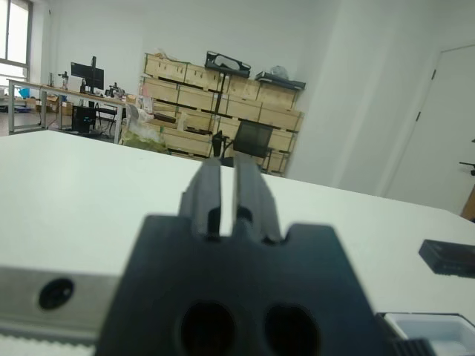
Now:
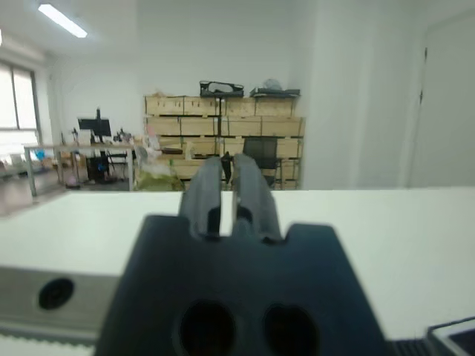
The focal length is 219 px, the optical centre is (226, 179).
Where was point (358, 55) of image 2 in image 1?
[370, 62]
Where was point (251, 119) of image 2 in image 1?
[251, 103]
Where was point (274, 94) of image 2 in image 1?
[279, 82]
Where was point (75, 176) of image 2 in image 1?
[58, 122]
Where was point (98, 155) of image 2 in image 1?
[86, 105]
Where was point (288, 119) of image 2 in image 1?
[287, 111]
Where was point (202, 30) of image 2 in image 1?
out of view
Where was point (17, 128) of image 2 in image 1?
[5, 59]
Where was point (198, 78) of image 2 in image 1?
[206, 48]
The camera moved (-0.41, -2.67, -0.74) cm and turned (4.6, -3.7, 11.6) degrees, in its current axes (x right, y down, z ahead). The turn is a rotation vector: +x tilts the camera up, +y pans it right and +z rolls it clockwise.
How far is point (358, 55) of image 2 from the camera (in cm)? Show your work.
Match in image 1: (370, 62)
Lens distortion: small
Without the rotation = (370, 62) rotated by (-4.6, 3.7, -11.6) degrees = (359, 52)
Disparity in y = 52 − 55 = -3 px, too small to triangulate
Depth ≈ 231.6 cm
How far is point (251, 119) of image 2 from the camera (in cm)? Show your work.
Match in image 1: (251, 103)
Lens distortion: small
Without the rotation = (251, 103) rotated by (-4.6, 3.7, -11.6) degrees = (251, 117)
Disparity in y = 117 − 119 = -2 px, too small to triangulate
Depth ≈ 283.0 cm
